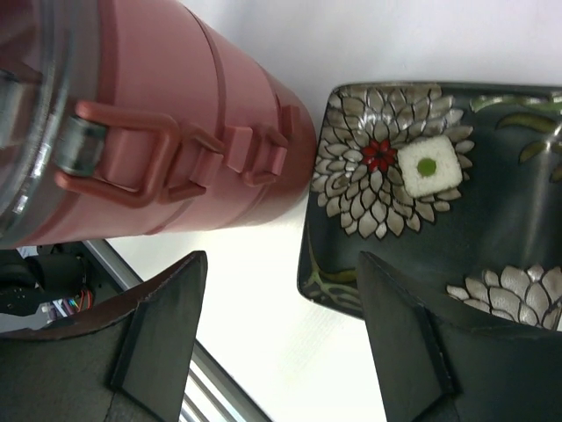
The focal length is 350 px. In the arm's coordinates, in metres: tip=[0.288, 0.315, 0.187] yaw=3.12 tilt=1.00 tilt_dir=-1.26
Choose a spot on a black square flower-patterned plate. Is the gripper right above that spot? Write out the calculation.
Black square flower-patterned plate: pixel (480, 241)
Where the gripper would land: (370, 245)
Offset right in the picture ≈ 0.084 m
Offset up in the picture ≈ 0.005 m
Picture right, in the arm's axes = (cos(yaw), sin(yaw)) = (cos(3.12), sin(3.12)) = (-1.000, 0.022)
Picture up, in the arm's axes = (-sin(yaw), cos(yaw)) = (-0.022, -1.000)
Move = offset right * picture right + offset up * picture up = 0.084 * (-1.000, 0.022) + 0.005 * (-0.022, -1.000) = (-0.084, -0.003) m
Goal = tip + move = (0.288, 0.315) + (-0.084, -0.003) = (0.204, 0.312) m
Distance to move = sqrt((-0.084)^2 + (-0.003)^2) = 0.084 m
Lined up (within 0.02 m)? 0.084 >= 0.02, so no
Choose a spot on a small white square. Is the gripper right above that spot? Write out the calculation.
Small white square: pixel (428, 162)
Where the gripper would land: (370, 245)
Offset right in the picture ≈ 0.050 m
Offset up in the picture ≈ 0.064 m
Picture right, in the arm's axes = (cos(yaw), sin(yaw)) = (cos(3.12), sin(3.12)) = (-1.000, 0.022)
Picture up, in the arm's axes = (-sin(yaw), cos(yaw)) = (-0.022, -1.000)
Move = offset right * picture right + offset up * picture up = 0.050 * (-1.000, 0.022) + 0.064 * (-0.022, -1.000) = (-0.051, -0.063) m
Goal = tip + move = (0.288, 0.315) + (-0.051, -0.063) = (0.237, 0.252) m
Distance to move = sqrt((-0.051)^2 + (-0.063)^2) = 0.081 m
Lined up (within 0.02 m)? 0.081 >= 0.02, so no
